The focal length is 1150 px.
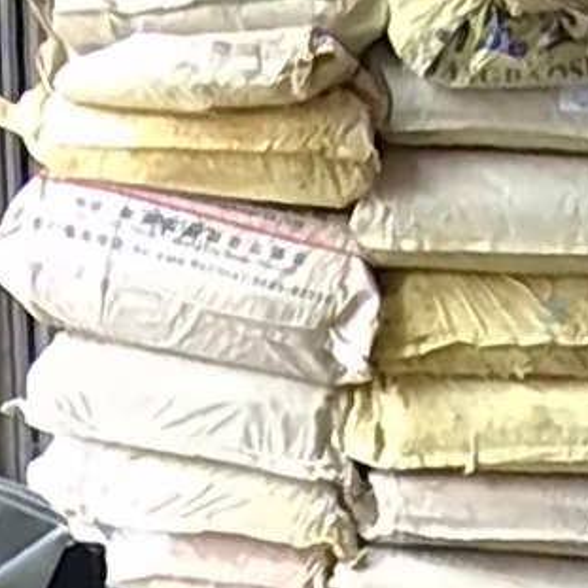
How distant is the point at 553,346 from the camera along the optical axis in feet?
4.372

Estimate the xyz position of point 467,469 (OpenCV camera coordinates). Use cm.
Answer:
(21.1, 21.3, 138.9)

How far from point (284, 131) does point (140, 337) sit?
325 mm

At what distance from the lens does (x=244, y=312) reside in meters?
1.346

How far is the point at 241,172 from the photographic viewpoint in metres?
1.300

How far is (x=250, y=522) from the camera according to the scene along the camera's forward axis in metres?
1.459

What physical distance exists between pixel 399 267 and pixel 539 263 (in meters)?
0.163

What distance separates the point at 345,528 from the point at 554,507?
10.22 inches

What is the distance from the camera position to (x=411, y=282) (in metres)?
1.368

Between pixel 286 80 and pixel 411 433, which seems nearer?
pixel 286 80

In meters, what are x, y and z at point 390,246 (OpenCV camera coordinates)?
(0.110, -0.054, 1.311)

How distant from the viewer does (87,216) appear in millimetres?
1370

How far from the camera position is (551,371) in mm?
1345

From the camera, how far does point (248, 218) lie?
135.4 cm

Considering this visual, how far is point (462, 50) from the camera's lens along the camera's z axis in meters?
1.236

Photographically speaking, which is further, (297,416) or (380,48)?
(297,416)

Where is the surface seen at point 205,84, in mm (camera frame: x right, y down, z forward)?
(-94, -226, 1253)

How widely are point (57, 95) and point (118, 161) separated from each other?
0.098 meters

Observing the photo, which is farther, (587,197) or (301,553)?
(301,553)

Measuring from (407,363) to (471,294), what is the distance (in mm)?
114

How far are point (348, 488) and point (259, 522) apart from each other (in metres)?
0.122
